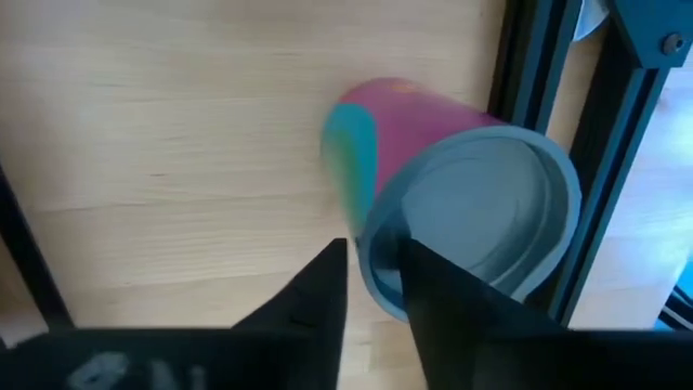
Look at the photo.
In this picture, how far from the camera is the pink-sided tin can at pixel (460, 206)?
Answer:
About 11.2 centimetres.
Depth-wise, the spot at (514, 210) or the spot at (648, 308): which comes first?
Answer:
The spot at (514, 210).
distance from camera to the spot at (374, 98)?
Answer:
About 13.8 centimetres.
Which object has the greater depth, the spot at (676, 262) or the spot at (95, 191)?
Answer:
The spot at (676, 262).
Which one is more in the foreground, the spot at (508, 269) or the spot at (371, 60)?
Answer:
The spot at (508, 269).
What's the as-the-crow-flies distance from the spot at (514, 210) to the spot at (374, 98)?
Answer:
About 6.6 centimetres.
